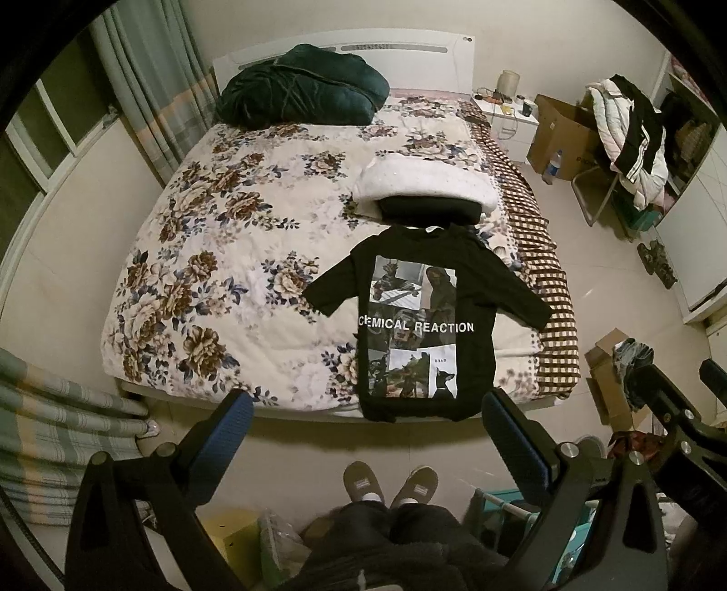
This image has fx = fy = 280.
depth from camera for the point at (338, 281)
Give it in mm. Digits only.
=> 684
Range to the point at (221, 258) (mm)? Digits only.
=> 786
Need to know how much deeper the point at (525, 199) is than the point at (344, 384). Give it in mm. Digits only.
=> 133
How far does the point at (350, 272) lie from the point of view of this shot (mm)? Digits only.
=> 675
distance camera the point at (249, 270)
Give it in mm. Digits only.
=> 760
